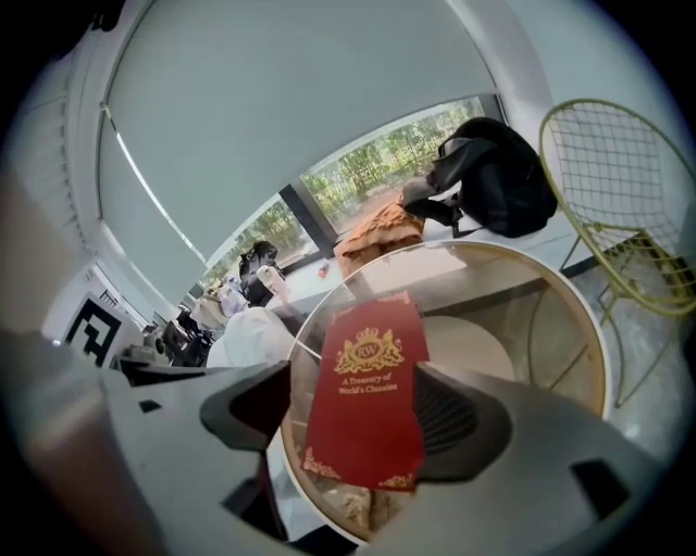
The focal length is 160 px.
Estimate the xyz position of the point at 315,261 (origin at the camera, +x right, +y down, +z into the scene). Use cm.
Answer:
(-18.2, -11.2, 90.9)

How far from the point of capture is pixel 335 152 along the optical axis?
0.48m

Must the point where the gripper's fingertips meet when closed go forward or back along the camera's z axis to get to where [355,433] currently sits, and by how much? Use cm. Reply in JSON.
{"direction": "forward", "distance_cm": 4.3}

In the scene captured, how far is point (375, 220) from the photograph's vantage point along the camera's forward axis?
0.54 meters

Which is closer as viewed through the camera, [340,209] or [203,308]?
[340,209]

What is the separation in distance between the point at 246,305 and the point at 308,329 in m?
0.81

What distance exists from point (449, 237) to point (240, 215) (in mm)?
882

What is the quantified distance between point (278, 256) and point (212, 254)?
1.450 ft

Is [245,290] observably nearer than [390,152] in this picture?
No

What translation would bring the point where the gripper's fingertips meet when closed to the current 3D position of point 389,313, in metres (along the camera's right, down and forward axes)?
(0.074, -0.001, 0.150)

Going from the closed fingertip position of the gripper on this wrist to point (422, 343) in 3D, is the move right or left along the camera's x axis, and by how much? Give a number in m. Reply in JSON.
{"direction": "right", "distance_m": 0.102}

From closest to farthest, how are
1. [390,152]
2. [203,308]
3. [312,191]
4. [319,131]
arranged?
[319,131] → [390,152] → [312,191] → [203,308]

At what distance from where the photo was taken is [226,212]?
26.28 inches

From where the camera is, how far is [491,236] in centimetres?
36.1

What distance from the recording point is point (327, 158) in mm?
492

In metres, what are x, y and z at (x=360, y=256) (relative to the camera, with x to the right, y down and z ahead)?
(0.043, -0.085, 0.570)

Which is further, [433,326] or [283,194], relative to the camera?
[283,194]

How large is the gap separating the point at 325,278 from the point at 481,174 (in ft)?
2.10

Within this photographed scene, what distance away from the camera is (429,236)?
1.767 feet

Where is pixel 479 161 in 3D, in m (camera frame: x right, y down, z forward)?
(0.296, -0.272, 0.264)

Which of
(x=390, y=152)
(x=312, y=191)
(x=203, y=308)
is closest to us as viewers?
(x=390, y=152)

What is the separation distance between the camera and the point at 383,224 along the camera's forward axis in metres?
0.51

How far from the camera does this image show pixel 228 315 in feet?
3.20

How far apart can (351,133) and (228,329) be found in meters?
1.05

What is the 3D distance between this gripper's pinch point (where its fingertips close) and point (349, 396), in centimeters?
12.9

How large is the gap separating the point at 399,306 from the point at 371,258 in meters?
0.31

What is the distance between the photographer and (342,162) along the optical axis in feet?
2.17
